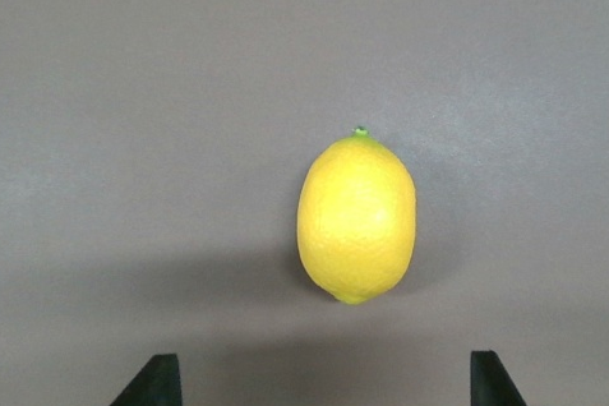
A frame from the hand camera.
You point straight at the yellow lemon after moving 1.1 cm right and 4.2 cm up.
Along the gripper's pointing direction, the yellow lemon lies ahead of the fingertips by 7.9 cm.
